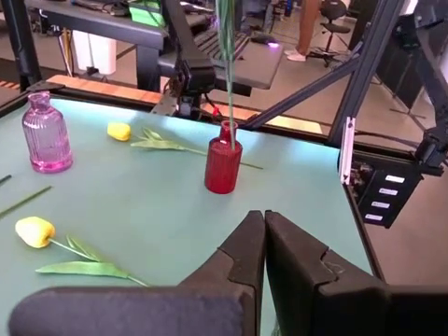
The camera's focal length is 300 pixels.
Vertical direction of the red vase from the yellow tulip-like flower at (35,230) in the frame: up
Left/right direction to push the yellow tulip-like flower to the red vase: right.
